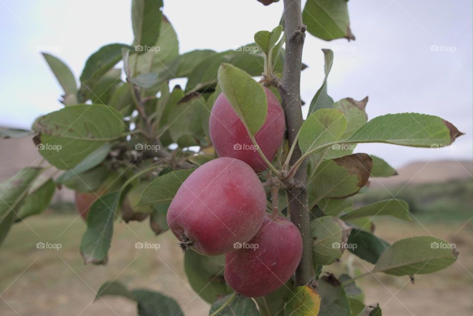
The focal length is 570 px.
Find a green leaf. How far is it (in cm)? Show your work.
Location: (408, 130)
Edge pixels: (349, 137), (462, 133)
Size in pixels = √((462 - 349)² + (137 - 133)²) = 113 px
True size ≈ 7.3 cm
Distance from the camera = focal length · true size / size in pixels = 570 · 7.3 / 113 = 36.8 cm
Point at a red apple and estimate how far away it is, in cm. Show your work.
Location: (218, 207)
Edge pixels: (180, 240), (255, 173)
Size in pixels = √((255 - 180)² + (240 - 173)²) = 101 px
True size ≈ 6.6 cm
Distance from the camera = focal length · true size / size in pixels = 570 · 6.6 / 101 = 37.2 cm
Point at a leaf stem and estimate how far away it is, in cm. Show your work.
Location: (290, 152)
Edge pixels: (284, 169), (299, 129)
Size in pixels = √((299 - 284)² + (169 - 129)²) = 43 px
True size ≈ 3.0 cm
Distance from the camera = focal length · true size / size in pixels = 570 · 3.0 / 43 = 39.8 cm
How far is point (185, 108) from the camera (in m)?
0.556
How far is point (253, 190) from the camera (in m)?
0.378
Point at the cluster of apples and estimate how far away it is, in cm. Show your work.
Location: (238, 206)
Edge pixels: (221, 93), (248, 296)
Size in pixels = √((248 - 221)² + (296 - 93)²) = 205 px
True size ≈ 14.0 cm
Distance from the camera = focal length · true size / size in pixels = 570 · 14.0 / 205 = 38.9 cm
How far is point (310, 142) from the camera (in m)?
0.396
